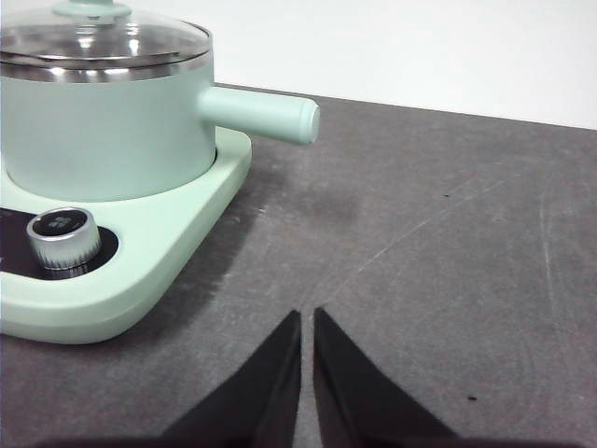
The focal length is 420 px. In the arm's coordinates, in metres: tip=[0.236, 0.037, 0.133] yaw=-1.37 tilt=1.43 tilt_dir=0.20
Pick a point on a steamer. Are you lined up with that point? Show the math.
Steamer: pixel (107, 120)
Where the gripper would land if lowered vertically: below the picture
Offset right in the picture ≈ -0.120 m
Offset up in the picture ≈ 0.161 m
Picture right, in the arm's axes = (cos(yaw), sin(yaw)) = (cos(-1.37), sin(-1.37)) = (0.199, -0.980)
Picture up, in the arm's axes = (-sin(yaw), cos(yaw)) = (0.980, 0.199)
Move = offset right · picture right + offset up · picture up = -0.120 · (0.199, -0.980) + 0.161 · (0.980, 0.199) = (0.134, 0.150) m
New position = tip + move = (0.236, 0.037) + (0.134, 0.150) = (0.370, 0.187) m
Length of the move = √(0.134² + 0.150²) = 0.201 m
Lined up (within 0.02 m)? 0.201 ≥ 0.02, so no
